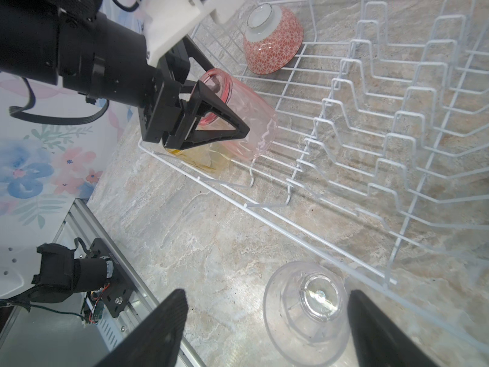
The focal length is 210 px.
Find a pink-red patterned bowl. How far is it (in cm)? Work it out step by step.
Location: (269, 52)
Opposite edges: (244, 36), (300, 45)
Apparent span = √((300 - 244)² + (45 - 36)²) = 57 px
True span ≈ 9.7 cm
Depth = focal length × true span / apparent span = 210 × 9.7 / 57 = 35.7 cm
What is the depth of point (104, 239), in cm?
50.9
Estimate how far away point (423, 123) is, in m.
0.261
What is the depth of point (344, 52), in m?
0.347
